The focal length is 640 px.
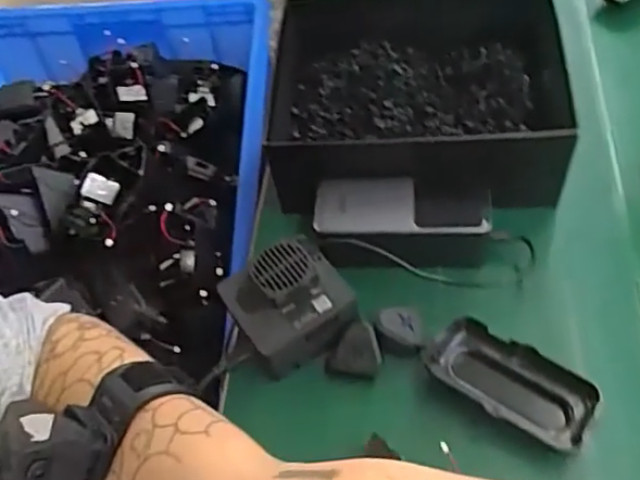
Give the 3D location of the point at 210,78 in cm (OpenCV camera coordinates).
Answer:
(-13.3, -19.7, 78.8)

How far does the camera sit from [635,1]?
25.89 inches

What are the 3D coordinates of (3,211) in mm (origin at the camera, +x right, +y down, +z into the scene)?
(-261, -24, 537)

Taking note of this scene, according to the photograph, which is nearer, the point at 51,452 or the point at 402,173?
the point at 51,452

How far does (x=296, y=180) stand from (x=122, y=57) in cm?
42.0

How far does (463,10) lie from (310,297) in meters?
0.310

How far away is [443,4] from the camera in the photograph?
569 millimetres

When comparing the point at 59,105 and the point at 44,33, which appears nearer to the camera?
the point at 59,105

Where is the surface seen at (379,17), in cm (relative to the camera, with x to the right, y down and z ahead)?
(5.5, -20.2, 58.4)

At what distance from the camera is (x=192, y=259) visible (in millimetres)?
556

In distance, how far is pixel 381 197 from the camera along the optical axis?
481mm

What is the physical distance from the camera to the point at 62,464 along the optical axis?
0.257m

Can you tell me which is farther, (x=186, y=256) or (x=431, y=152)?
(x=186, y=256)

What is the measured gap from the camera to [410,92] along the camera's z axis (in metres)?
0.577

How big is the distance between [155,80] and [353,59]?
271 mm

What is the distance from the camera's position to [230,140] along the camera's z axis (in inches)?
29.46

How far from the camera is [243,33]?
2.714ft

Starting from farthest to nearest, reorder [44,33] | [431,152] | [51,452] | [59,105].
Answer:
[44,33] → [59,105] → [431,152] → [51,452]

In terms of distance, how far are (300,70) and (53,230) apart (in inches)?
10.36

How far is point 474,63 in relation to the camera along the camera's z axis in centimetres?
59.4

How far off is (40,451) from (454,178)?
0.352m

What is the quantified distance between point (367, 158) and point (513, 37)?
0.705 ft

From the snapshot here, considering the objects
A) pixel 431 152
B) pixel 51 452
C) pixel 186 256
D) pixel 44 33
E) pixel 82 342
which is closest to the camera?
pixel 51 452
